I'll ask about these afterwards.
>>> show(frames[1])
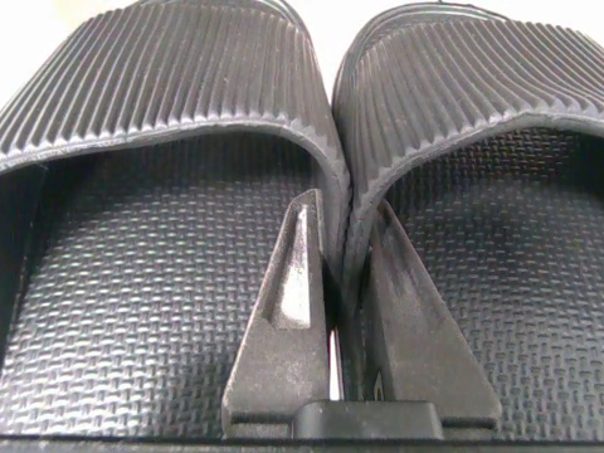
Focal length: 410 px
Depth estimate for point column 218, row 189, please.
Looks like 5.9 inches.

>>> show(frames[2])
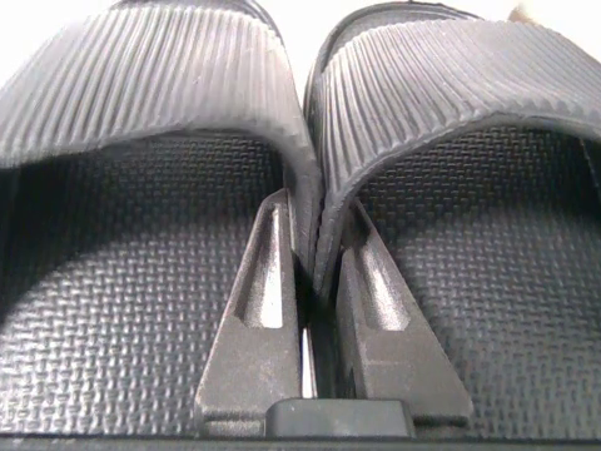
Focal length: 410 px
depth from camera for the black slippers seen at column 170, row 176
4.7 inches from the camera.

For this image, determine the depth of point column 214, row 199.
It's 4.8 inches away.

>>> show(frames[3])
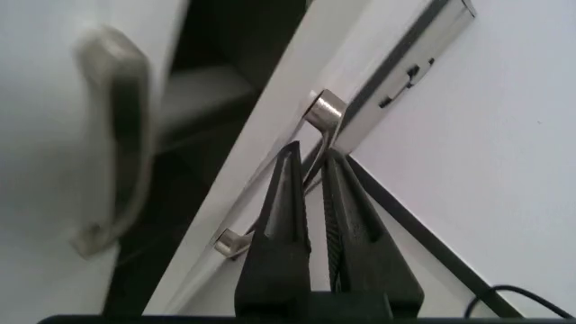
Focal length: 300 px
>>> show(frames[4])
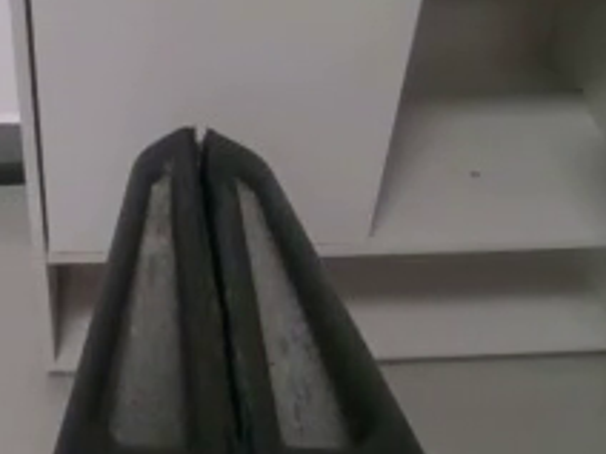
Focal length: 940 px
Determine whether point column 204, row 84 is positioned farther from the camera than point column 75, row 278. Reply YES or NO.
NO

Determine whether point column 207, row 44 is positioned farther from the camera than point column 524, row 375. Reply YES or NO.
NO

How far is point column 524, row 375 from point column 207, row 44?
Around 15.6 inches, point to point.

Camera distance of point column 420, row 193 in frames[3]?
It's roughly 29.7 inches from the lens.

